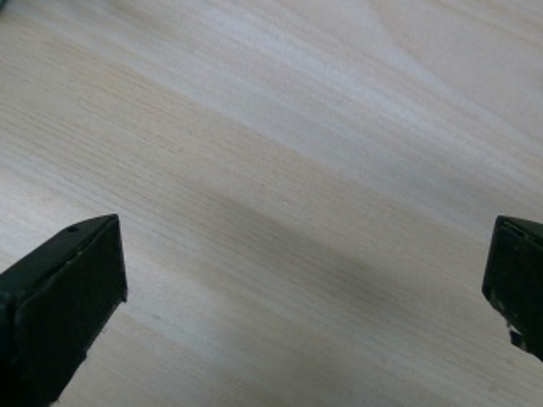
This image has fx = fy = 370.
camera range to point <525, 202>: 13.4 centimeters
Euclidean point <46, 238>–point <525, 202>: 17.5 centimeters
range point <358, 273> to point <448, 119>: 6.5 centimeters
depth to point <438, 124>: 13.5 centimeters
